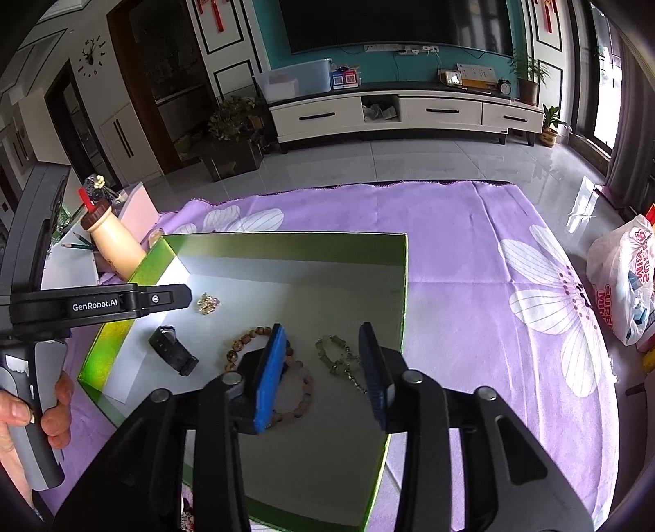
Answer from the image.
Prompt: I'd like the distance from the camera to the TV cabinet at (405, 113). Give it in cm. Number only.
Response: 134.9

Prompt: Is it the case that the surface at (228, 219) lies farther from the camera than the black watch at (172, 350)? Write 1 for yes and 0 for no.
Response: 1

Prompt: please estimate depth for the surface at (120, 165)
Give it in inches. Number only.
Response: 79.2

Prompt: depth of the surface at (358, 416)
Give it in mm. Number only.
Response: 164

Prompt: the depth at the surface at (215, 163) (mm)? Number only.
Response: 1534

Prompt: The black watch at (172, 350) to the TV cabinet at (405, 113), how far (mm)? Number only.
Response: 1713

